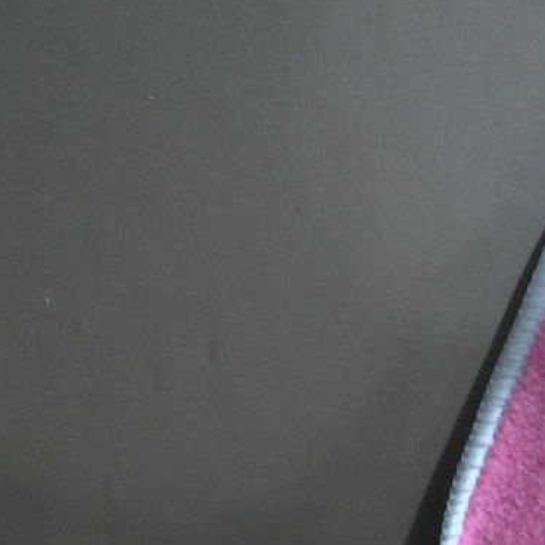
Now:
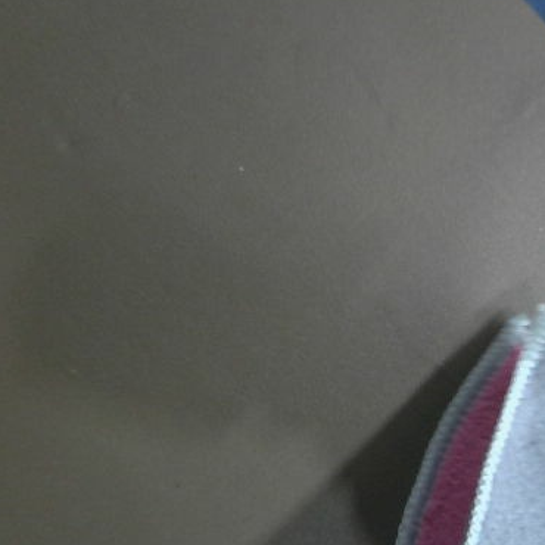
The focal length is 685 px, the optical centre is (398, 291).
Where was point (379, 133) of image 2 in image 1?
out of view
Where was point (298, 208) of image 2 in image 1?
out of view
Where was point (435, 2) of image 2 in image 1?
out of view
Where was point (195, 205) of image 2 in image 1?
out of view
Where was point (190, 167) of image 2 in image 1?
out of view
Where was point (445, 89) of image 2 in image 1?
out of view
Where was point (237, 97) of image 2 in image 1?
out of view
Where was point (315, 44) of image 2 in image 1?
out of view
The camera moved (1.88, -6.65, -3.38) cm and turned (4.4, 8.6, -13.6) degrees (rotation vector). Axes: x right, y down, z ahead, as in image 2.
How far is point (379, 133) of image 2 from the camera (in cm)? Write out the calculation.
Match in image 1: out of view, so can't triangulate
Estimated depth ≈ 21.2 cm
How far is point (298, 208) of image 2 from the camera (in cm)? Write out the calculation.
Match in image 1: out of view, so can't triangulate
Estimated depth ≈ 20.5 cm
